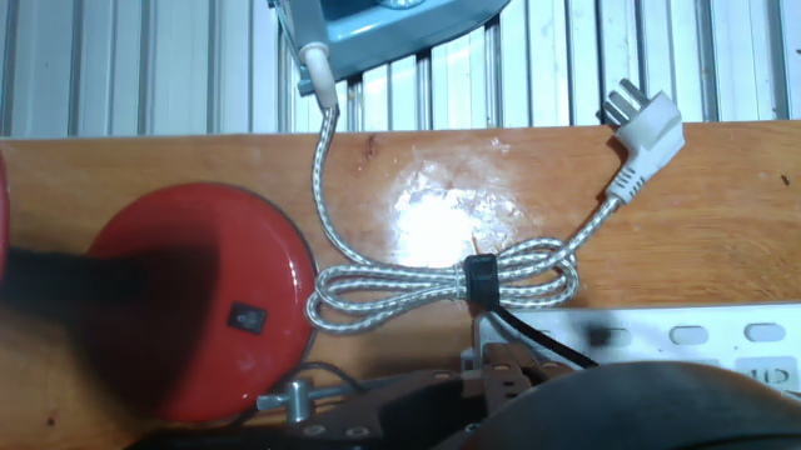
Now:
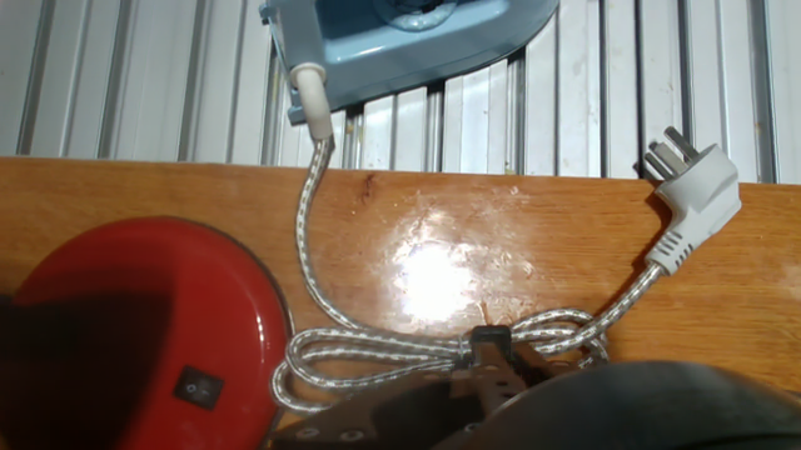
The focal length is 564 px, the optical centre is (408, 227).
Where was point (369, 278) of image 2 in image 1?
[377, 222]
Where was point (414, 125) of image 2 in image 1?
[407, 89]
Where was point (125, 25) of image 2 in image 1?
[149, 16]
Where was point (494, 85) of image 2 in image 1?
[474, 50]
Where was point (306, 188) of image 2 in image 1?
[318, 150]
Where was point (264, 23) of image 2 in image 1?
[270, 6]
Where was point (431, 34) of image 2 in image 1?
[417, 10]
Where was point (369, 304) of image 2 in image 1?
[379, 244]
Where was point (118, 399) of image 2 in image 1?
[182, 331]
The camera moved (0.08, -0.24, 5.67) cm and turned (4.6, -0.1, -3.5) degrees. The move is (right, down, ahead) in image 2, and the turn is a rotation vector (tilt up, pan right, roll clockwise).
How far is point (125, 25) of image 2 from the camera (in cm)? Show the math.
In image 1: (149, 16)
Lens distortion: small
Without the rotation = (149, 16) rotated by (-4.6, 0.1, 3.5) degrees = (169, 52)
Disparity in x = 169 - 125 = 44 px
Pixels from centre = 169 - 408 = -239 px
Depth = (focal length * move right - pixels from centre * move ahead) / disparity = (564 * 0.08 - (-239) * 5.67) / 44 = (45.12 - (-1355.13)) / 44 = 1400.25 / 44 = 31.8 cm
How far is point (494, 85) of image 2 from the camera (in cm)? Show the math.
In image 1: (474, 50)
Lens distortion: small
Without the rotation = (474, 50) rotated by (-4.6, 0.1, 3.5) degrees = (483, 103)
Disparity in y = 103 - 85 = 18 px
Pixels from centre = 103 - 227 = -124 px
Depth = (focal length * move down - pixels from centre * move ahead) / disparity = (564 * (-0.24) - (-124) * 5.67) / 18 = (-135.36 - (-703.08)) / 18 = 567.72 / 18 = 31.5 cm
